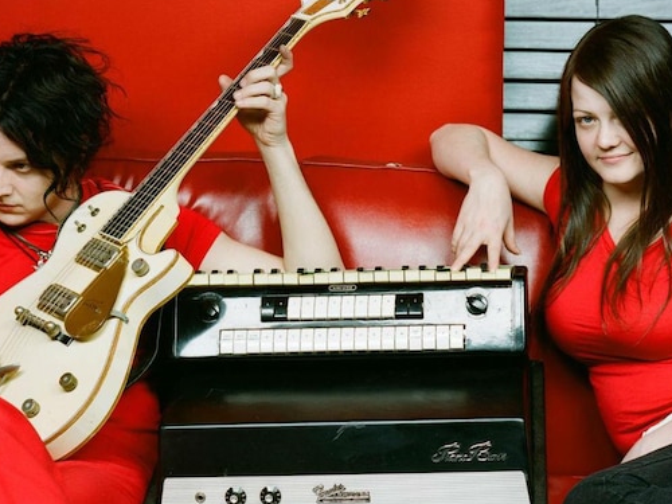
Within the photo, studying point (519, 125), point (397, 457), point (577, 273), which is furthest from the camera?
point (519, 125)

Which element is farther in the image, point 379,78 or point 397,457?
point 379,78

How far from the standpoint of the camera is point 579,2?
2.55 m

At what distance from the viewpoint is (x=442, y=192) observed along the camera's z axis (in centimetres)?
236

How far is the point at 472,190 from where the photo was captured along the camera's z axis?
2.14 meters

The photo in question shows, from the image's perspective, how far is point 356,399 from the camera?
1762 millimetres

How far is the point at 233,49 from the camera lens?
2706mm

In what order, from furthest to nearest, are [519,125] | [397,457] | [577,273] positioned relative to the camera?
[519,125]
[577,273]
[397,457]

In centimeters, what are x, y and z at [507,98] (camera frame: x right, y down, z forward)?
(39, -35, 259)

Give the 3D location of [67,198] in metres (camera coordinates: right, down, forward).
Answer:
(-0.50, -0.10, 2.16)

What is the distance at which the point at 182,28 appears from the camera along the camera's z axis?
272cm

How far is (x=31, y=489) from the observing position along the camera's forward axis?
1.56 m

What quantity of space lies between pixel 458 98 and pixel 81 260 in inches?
42.7

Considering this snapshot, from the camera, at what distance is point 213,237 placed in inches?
87.2

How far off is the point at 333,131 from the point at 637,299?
3.20 feet

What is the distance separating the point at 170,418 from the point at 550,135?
1237mm

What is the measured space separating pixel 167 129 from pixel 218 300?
1.00 m

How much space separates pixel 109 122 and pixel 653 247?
120 cm

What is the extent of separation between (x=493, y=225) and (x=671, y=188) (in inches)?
12.7

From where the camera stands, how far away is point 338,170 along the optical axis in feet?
7.90

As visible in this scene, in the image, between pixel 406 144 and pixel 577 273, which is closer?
pixel 577 273

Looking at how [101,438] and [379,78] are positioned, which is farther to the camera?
[379,78]

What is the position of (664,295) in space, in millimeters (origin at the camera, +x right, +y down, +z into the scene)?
(576, 75, 1972)
